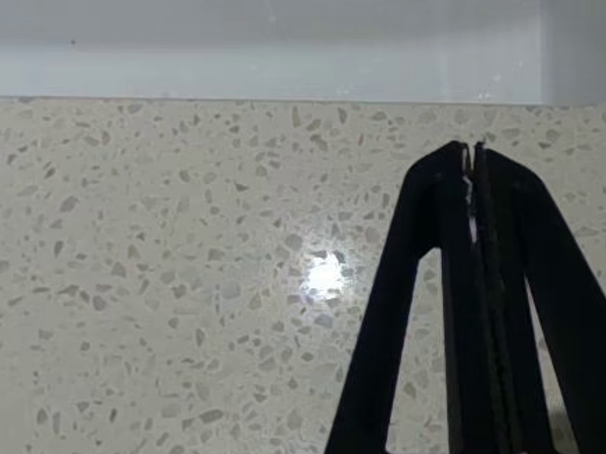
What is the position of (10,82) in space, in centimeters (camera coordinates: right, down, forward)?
(-14.1, -7.0, 45.4)

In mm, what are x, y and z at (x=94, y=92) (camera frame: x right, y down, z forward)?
(-99, -65, 443)

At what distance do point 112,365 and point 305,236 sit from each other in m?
0.057

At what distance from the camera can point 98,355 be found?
0.742ft

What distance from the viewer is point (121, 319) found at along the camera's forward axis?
23.0 cm

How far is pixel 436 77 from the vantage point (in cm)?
40.5

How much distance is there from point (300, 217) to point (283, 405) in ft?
0.159

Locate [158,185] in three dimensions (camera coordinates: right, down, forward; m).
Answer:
(-0.038, -0.011, 0.244)

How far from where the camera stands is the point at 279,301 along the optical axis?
22.5cm

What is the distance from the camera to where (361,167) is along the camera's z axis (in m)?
0.238

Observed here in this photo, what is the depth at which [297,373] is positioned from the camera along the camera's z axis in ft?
0.706

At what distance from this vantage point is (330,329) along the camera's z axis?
218 millimetres

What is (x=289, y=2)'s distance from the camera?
0.445 metres

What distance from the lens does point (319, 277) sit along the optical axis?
0.744 ft
